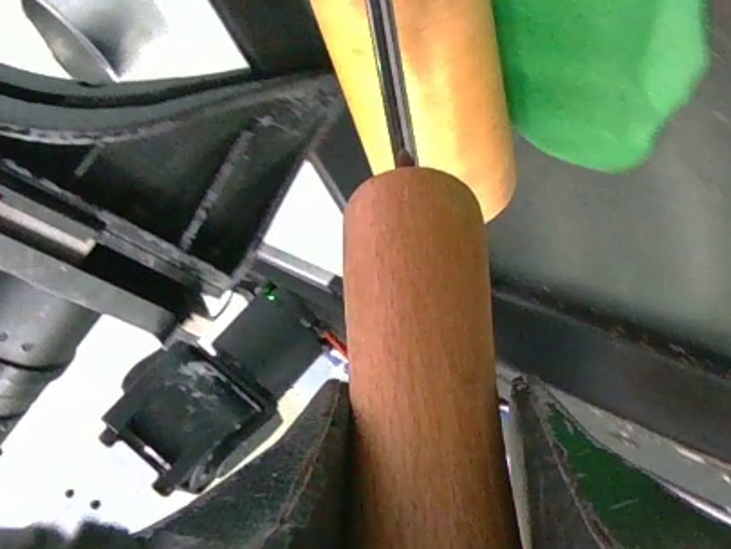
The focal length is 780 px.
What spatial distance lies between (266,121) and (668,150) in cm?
12.9

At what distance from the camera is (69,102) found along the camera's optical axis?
9.73 inches

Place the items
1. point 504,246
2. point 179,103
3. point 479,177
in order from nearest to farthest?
point 479,177, point 179,103, point 504,246

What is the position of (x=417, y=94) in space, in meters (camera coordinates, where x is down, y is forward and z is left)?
(-0.041, 0.178, -0.012)

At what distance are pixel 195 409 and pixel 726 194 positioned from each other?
1.269ft

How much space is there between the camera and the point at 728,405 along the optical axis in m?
0.258

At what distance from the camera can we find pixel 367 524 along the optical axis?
4.29 inches

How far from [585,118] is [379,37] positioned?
0.079 metres

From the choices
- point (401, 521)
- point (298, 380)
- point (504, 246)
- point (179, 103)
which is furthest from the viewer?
point (298, 380)

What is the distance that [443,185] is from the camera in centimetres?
14.4

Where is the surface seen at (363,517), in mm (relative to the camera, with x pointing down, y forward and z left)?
(35, 110, 0)

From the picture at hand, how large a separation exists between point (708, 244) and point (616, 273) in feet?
0.153

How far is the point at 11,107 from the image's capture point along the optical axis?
23.0 cm

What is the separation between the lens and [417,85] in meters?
0.176

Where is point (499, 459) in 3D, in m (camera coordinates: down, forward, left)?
(0.028, 0.117, -0.021)

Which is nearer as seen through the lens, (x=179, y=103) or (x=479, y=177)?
(x=479, y=177)

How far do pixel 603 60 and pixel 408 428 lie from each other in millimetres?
113

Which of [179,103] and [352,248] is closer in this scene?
[352,248]

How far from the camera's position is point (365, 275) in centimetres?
13.8

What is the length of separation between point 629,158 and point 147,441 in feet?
1.250

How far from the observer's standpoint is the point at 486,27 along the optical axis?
0.584 ft

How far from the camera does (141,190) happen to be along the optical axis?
0.249m

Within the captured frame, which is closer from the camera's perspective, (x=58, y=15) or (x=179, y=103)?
(x=179, y=103)
